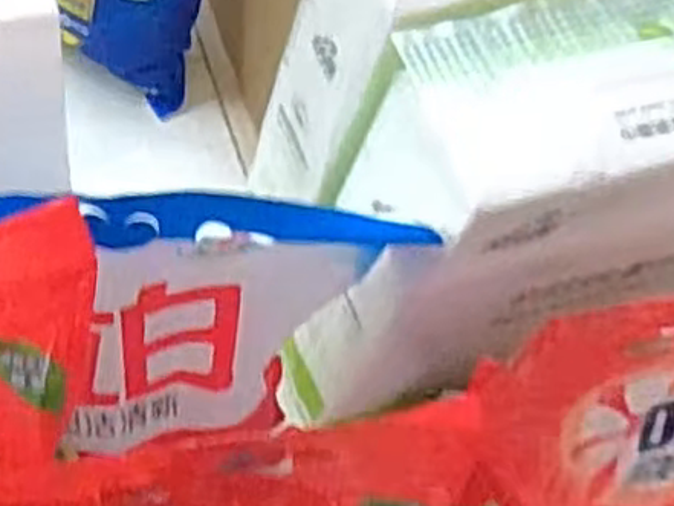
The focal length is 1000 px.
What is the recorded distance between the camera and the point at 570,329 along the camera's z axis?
57.8 cm

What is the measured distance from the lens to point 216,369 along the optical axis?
0.635m

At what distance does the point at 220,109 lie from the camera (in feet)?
3.152

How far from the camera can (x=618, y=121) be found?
1.815 feet

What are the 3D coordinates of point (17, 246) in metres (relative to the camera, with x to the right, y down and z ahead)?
(-0.135, -0.003, 0.409)

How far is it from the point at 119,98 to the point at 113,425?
0.393 metres

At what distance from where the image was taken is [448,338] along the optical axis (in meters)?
0.677

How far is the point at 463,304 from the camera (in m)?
0.633

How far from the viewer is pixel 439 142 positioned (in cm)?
53.1

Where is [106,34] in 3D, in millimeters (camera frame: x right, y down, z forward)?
(-208, -199, 893)

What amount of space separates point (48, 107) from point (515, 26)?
0.816 feet

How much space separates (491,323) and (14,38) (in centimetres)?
34.0

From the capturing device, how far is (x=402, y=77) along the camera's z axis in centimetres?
54.7

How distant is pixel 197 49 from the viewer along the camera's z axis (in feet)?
3.180

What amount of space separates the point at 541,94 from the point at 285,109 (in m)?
0.218

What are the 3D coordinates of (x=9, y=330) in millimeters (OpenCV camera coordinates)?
(-149, 35, 438)
